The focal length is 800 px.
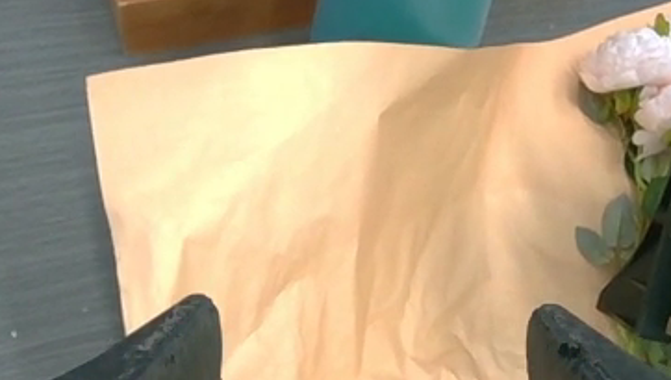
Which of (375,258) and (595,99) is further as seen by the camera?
(595,99)

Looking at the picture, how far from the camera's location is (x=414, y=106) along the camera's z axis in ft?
1.279

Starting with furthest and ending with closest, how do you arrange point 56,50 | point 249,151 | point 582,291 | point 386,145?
point 56,50 > point 582,291 > point 386,145 > point 249,151

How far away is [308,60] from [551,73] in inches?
10.17

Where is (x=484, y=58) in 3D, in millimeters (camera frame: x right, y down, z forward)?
(84, -74, 449)

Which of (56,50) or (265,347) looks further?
(56,50)

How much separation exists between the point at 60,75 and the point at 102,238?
11.6 centimetres

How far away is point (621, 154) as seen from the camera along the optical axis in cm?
52.9

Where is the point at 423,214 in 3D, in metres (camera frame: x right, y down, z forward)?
(0.049, 0.014, 0.437)

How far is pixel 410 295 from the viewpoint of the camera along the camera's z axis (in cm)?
42.6

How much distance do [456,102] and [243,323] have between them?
0.180m

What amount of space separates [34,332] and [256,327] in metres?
0.147

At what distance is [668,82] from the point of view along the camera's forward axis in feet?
1.680

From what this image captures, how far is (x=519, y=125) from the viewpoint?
20.65 inches

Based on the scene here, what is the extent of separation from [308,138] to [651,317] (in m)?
0.196

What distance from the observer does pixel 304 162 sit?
345 millimetres

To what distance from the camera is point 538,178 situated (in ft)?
1.664

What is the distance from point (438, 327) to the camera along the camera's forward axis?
43.8cm

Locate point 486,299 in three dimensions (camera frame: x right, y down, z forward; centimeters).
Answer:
(8.9, 6.4, 46.1)

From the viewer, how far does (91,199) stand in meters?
0.464

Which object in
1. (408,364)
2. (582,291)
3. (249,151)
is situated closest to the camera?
(249,151)

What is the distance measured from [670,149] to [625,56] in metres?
0.068

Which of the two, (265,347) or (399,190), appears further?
(399,190)
